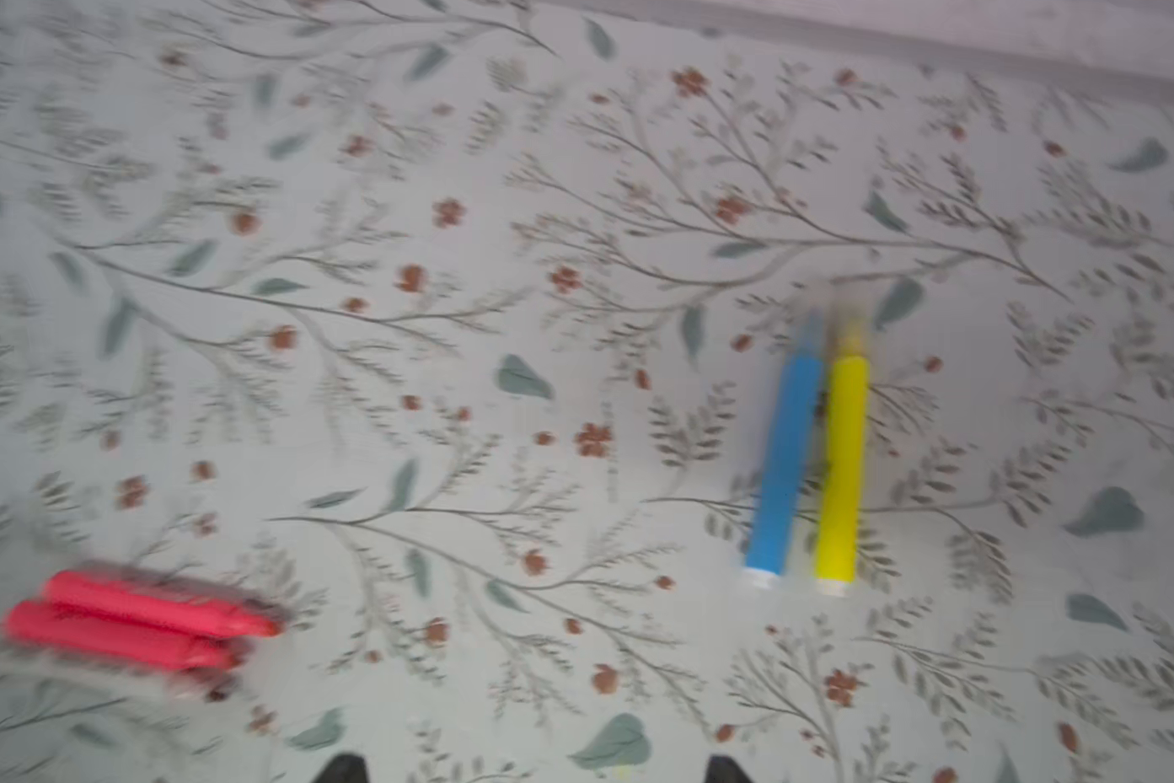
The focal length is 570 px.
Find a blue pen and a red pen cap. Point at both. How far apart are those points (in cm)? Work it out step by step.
Blue pen: pixel (801, 379), depth ≈ 25.4 cm
Red pen cap: pixel (165, 608), depth ≈ 25.9 cm
Offset in the image plane ≈ 30.5 cm
Depth offset = 25.9 − 25.4 = 0.5 cm
Total distance = √(offset in the image plane² + depth offset²) = √(30.5² + 0.5²) = 30.5 cm
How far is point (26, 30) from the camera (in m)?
0.370
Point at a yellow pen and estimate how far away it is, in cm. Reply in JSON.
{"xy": [851, 368], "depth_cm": 24.9}
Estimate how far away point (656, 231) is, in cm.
28.9
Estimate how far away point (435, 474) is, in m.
0.273
